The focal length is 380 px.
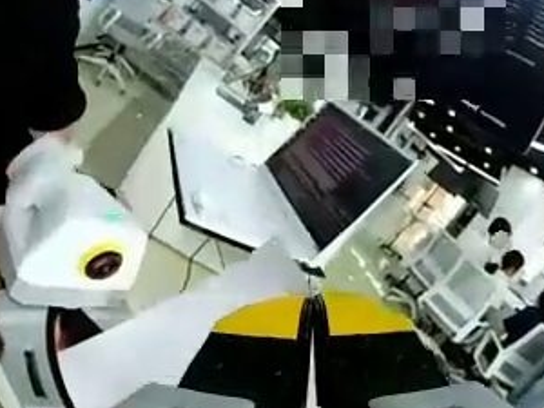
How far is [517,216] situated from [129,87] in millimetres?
5900

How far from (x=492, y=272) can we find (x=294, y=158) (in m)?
2.50

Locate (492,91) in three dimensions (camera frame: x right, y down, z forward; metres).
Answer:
(0.361, -0.171, 0.530)

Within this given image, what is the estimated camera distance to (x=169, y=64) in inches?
173.02

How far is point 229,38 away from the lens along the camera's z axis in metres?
4.53

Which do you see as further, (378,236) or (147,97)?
(378,236)

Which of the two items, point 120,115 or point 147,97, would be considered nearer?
point 120,115

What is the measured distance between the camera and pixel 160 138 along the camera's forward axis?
1787 millimetres

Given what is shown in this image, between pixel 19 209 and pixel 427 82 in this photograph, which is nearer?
pixel 19 209

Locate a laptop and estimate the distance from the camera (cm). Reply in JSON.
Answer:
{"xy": [329, 176], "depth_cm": 72.6}

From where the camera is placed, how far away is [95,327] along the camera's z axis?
0.20 meters

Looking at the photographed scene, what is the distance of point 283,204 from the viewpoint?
76.1 centimetres

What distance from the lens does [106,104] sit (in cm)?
307.0

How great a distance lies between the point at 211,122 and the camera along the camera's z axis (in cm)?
182.6

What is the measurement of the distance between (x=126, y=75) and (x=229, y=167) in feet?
11.67

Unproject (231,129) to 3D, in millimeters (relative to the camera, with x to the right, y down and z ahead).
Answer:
(-214, -380, 1945)

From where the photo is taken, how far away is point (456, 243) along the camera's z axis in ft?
9.48

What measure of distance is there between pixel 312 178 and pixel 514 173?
6115 millimetres
